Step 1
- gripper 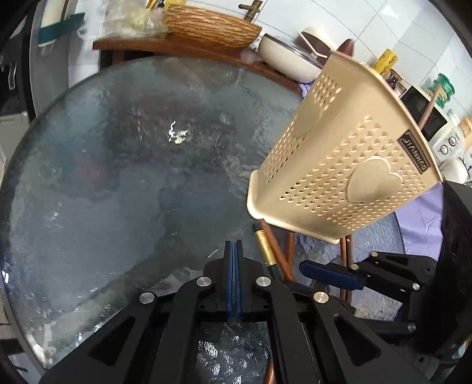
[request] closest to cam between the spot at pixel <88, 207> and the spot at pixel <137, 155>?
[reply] Pretty sure it's the spot at pixel <88, 207>.
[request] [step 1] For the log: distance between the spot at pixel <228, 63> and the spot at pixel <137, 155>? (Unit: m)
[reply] Straight line: 0.442 meters.
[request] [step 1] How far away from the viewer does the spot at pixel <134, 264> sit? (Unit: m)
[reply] 0.113 meters or so.
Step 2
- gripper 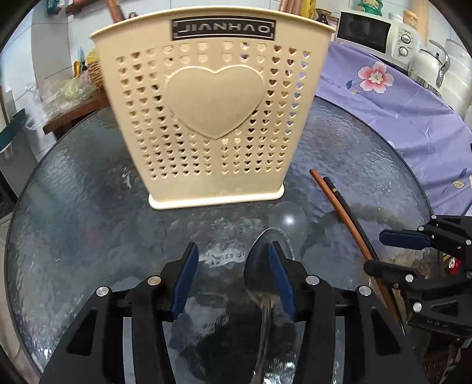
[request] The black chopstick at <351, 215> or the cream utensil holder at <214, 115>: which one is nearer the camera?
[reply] The cream utensil holder sits closer.
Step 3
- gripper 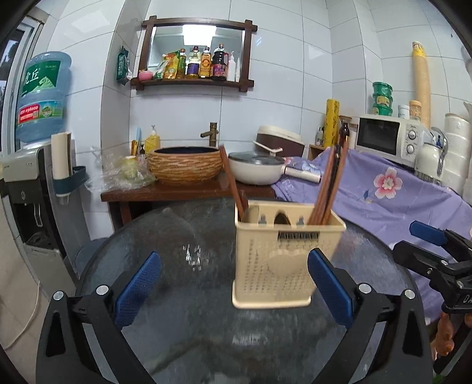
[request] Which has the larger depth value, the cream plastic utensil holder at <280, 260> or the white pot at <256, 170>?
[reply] Looks like the white pot.
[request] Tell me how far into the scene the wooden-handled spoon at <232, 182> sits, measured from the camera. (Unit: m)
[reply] It's about 0.229 meters away.
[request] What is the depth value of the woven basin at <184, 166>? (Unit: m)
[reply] I'd estimate 0.737 meters.
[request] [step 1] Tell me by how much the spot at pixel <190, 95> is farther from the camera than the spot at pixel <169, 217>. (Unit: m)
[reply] Looks like 0.117 meters.
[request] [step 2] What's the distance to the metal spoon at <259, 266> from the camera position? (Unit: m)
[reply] Approximately 0.128 meters.
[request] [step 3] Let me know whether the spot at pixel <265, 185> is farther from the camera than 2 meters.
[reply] nope
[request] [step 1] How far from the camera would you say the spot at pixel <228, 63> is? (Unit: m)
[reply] Roughly 0.441 meters from the viewpoint.
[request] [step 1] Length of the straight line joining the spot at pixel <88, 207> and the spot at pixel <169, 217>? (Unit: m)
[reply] That's roughly 0.075 meters.
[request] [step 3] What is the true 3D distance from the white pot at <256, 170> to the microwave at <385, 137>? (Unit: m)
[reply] Roughly 0.765 meters in a straight line.
